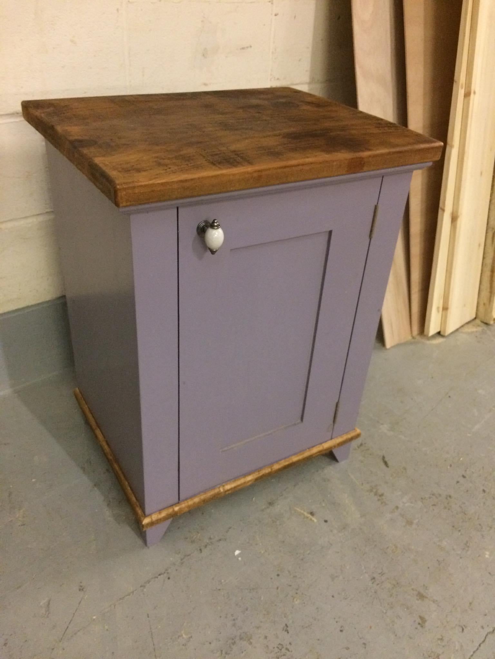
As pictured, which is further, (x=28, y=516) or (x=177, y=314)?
(x=28, y=516)

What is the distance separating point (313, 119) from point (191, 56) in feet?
1.48

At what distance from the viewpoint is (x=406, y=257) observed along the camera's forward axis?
5.92 ft

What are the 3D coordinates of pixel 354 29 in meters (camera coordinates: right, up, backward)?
(0.28, 0.78, -1.43)

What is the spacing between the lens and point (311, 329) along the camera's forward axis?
113 cm

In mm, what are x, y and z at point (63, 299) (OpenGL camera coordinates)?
(-506, 84, -1511)

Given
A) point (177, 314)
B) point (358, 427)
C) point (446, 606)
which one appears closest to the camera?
point (177, 314)

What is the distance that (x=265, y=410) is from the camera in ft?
3.87

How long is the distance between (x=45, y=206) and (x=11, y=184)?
0.33 feet

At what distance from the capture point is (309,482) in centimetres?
137

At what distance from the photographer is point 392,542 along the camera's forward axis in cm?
124

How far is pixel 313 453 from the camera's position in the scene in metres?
1.33

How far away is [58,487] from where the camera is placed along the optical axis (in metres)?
1.29

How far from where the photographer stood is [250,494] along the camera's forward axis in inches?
52.1

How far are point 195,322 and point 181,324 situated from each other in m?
0.03

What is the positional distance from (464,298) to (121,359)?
1375 mm

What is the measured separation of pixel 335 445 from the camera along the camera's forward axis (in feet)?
4.47

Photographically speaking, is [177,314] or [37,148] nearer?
[177,314]

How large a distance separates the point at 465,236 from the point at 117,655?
1550 millimetres

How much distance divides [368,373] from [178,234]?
109 cm

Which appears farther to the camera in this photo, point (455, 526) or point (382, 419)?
point (382, 419)

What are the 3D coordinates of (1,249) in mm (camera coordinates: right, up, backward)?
(-606, 196, -1355)

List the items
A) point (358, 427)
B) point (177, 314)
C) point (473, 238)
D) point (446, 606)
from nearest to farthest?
point (177, 314)
point (446, 606)
point (358, 427)
point (473, 238)
